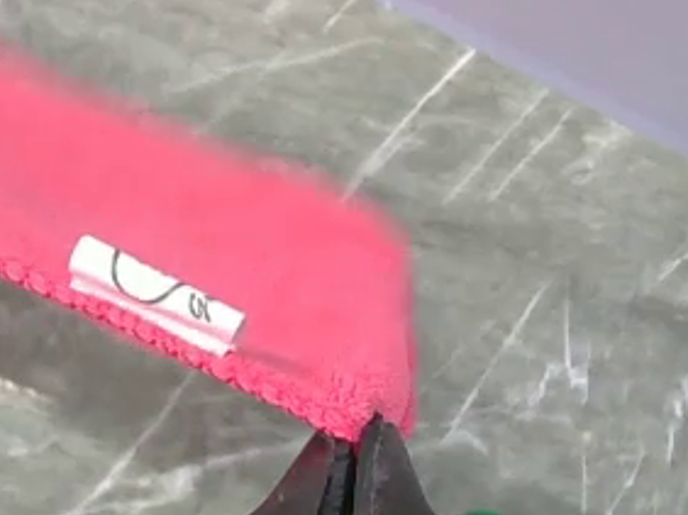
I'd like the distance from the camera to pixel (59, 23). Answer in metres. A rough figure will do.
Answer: 0.50 metres
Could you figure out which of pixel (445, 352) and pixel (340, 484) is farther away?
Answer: pixel (445, 352)
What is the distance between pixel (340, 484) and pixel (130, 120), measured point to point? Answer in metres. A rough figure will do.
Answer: 0.40 metres
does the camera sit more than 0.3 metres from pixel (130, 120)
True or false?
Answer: true
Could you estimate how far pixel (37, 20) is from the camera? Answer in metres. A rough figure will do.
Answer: 0.50 metres
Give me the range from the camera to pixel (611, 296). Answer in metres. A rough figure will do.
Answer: 0.50 metres
